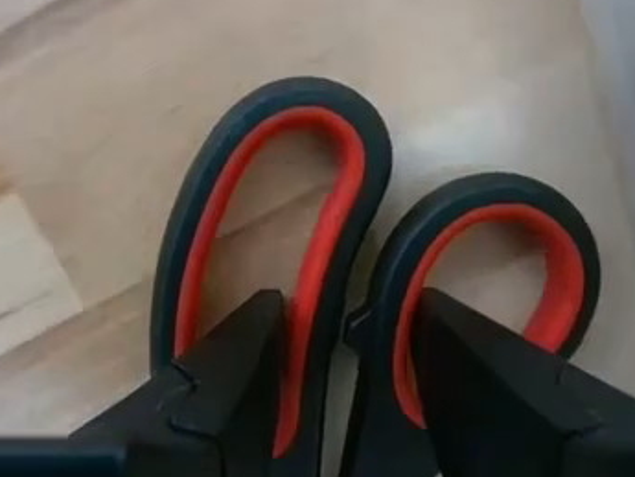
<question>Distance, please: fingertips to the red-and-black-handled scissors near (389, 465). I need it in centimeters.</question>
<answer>2.8</answer>
